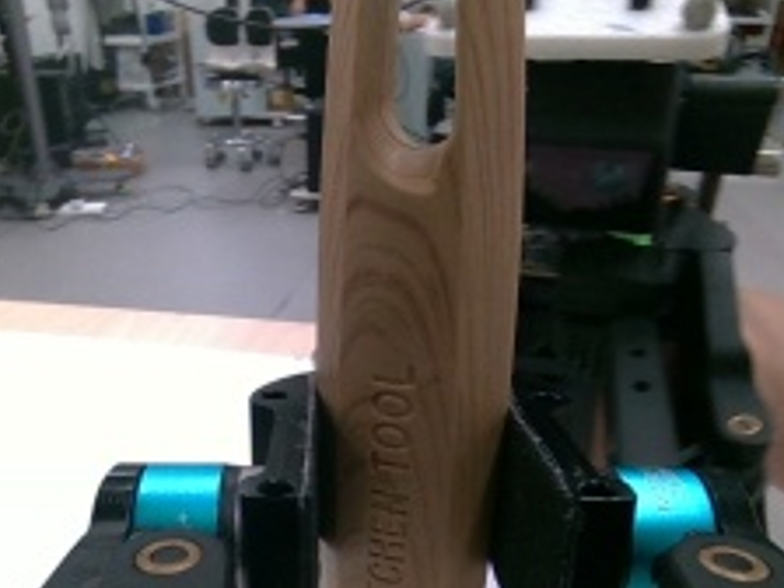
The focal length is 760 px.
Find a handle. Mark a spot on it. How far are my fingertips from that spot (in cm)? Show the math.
Where the fingertips would meet: pixel (394, 452), depth ~ 11.4 cm
Handle: pixel (421, 418), depth ~ 9.1 cm
Ahead = object depth - fingertip depth = 9.1 - 11.4 = -2.3 cm
Right of the fingertips ~ 0.1 cm
Down from the fingertips ~ -0.6 cm
Total distance = sqrt(ahead**2 + right**2 + down**2) = sqrt((-2.3)**2 + 0.1**2 + (-0.6)**2) = 2.4 cm
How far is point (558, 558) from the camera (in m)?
0.078
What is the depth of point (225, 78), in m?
3.898
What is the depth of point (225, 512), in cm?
8.4
